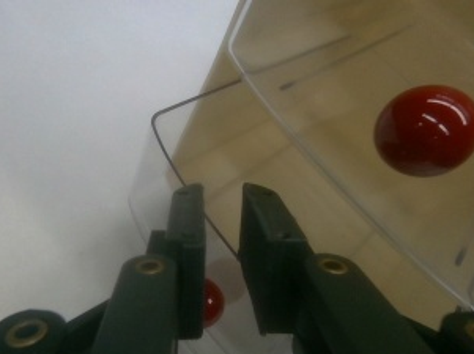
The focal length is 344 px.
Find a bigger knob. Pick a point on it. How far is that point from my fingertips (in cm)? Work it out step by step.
Where the fingertips would meet: pixel (218, 209), depth ≈ 11.2 cm
Bigger knob: pixel (427, 129), depth ≈ 6.2 cm
Forward = object depth − fingertip depth = 6.2 − 11.2 = -5.0 cm
Right of the fingertips ≈ 3.4 cm
Down from the fingertips ≈ -1.7 cm
Straight-line distance = √(forward² + right² + down²) = √((-5.0)² + 3.4² + (-1.7)²) = 6.3 cm
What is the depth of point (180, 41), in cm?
28.7
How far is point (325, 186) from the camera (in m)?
0.226
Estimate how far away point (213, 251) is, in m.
0.189
